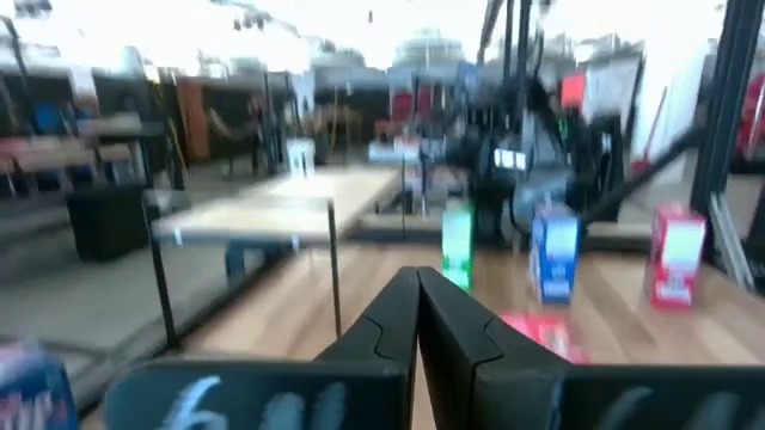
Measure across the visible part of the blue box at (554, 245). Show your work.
True size ≈ 13.8 cm
Endpoints: (549, 302), (558, 204)
Size in pixels = √((558 − 549)² + (302 − 204)²) = 98 px
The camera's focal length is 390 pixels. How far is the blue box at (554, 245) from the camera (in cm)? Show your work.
Depth = focal length × true size ÷ size in pixels = 390 × 13.8 ÷ 98 = 54.9 cm
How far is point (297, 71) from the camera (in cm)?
421.0
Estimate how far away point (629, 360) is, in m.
0.410
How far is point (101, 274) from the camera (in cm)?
279.9
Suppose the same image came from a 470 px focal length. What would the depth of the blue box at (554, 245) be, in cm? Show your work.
Depth = focal length × true size ÷ size in pixels = 470 × 13.8 ÷ 98 = 66.2 cm
